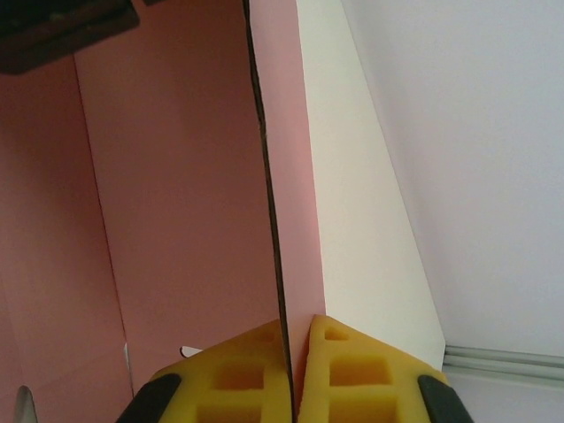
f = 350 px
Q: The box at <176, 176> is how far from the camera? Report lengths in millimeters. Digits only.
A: 147
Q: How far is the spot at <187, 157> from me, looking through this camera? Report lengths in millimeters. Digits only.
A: 145
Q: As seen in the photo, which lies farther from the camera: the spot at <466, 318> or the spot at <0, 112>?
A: spot at <466, 318>
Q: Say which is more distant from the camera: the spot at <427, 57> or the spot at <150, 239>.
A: spot at <427, 57>
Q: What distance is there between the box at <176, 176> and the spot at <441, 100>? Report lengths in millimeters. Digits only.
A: 404
